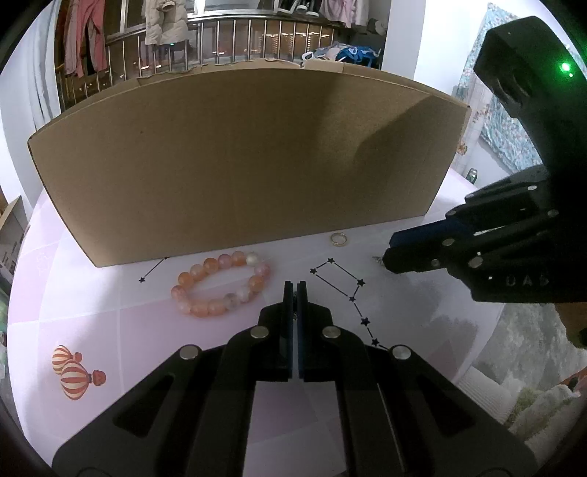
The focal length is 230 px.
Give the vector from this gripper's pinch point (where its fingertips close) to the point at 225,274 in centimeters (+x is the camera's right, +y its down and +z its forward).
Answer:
(-4.3, -0.9, 0.6)

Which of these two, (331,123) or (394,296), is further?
(394,296)

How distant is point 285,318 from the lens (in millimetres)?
87

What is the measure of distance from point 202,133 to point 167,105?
22 mm

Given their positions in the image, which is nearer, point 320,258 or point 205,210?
point 205,210

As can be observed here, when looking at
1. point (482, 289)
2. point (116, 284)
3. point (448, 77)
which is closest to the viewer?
point (482, 289)

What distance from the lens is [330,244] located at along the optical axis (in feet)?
0.527

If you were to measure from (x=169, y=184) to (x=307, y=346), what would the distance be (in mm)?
99

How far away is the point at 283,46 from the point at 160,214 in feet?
7.891

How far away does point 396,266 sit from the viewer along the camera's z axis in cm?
13.3

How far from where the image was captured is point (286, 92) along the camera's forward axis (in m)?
0.084

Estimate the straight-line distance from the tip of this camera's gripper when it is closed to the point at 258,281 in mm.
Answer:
22

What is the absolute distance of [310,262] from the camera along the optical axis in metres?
0.148

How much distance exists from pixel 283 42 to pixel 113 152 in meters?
2.404

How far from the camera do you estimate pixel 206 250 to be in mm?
146

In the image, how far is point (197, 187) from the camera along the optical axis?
109mm

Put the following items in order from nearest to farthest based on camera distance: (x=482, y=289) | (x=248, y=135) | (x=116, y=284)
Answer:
1. (x=482, y=289)
2. (x=248, y=135)
3. (x=116, y=284)

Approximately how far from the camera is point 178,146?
3.48 inches

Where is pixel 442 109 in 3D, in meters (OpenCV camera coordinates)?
(0.096, -0.080, 0.106)

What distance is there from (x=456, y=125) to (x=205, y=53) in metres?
2.262

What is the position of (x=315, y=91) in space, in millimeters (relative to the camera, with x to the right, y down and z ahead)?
(9, -64, 86)

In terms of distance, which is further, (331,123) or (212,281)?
(212,281)

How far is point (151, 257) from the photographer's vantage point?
13.4 cm

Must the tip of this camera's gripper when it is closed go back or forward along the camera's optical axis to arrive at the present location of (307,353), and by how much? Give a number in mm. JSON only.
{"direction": "back", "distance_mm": 58}

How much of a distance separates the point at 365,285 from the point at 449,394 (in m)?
0.097

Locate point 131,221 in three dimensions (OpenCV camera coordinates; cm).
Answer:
(-9.7, -0.7, 10.9)

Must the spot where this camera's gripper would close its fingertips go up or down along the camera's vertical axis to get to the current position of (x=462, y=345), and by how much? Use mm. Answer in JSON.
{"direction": "down", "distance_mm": 41}
